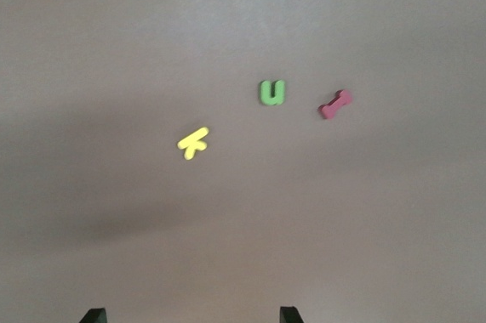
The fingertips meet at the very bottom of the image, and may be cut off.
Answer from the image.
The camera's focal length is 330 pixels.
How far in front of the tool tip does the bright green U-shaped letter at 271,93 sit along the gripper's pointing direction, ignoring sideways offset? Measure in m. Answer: 0.194m forward.
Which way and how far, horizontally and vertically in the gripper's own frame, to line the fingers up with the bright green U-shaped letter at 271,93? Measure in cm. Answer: Go 7.0cm right and 14.3cm up.
